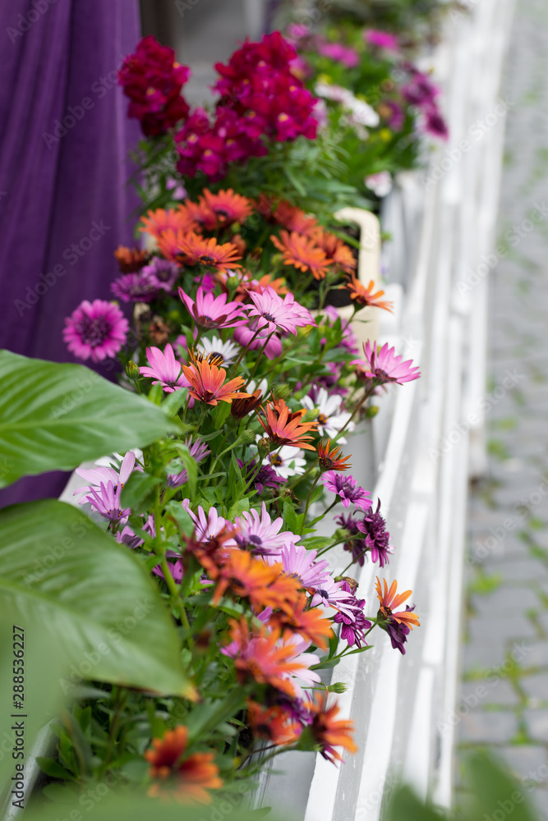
[request] For the log: distance between the purple daisy flower at (375, 535) and the orange daisy flower at (264, 657)?
[reply] 211 mm
[request] What's the end-to-end length of the orange daisy flower at (264, 657)?
[reply] 63 mm
[request] What's nearer the camera in this picture, the red flower cluster at (267, 90) or the pink daisy flower at (384, 365)?
[reply] the pink daisy flower
[request] How long do you think the pink daisy flower at (384, 365) is?
[reply] 59 mm
[request] Which is at less depth: the purple daisy flower at (375, 535) or the orange daisy flower at (264, 657)?
[reply] the orange daisy flower
[request] Check the length of the purple daisy flower at (375, 535).
[reply] 50 mm
